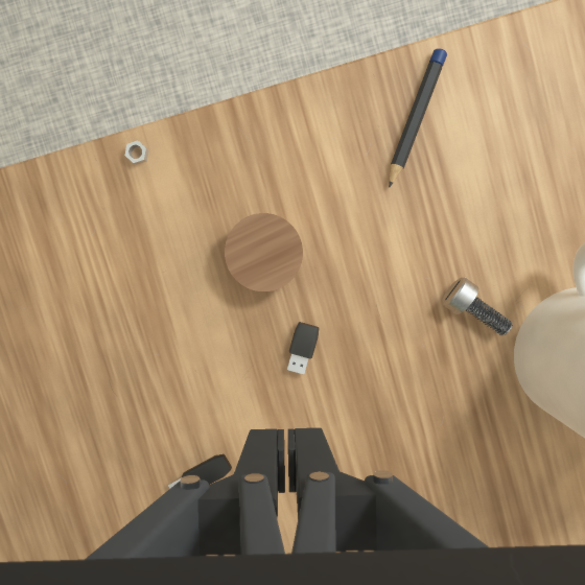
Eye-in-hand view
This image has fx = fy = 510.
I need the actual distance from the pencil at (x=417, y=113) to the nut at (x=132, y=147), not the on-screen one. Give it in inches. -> About 7.3 inches
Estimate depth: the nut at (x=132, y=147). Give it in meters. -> About 0.337 meters
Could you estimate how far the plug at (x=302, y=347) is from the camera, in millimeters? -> About 341 millimeters
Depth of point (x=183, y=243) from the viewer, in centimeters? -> About 34.6 centimeters
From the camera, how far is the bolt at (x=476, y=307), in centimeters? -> About 33.0 centimeters
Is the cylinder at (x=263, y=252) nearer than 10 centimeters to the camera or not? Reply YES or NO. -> NO
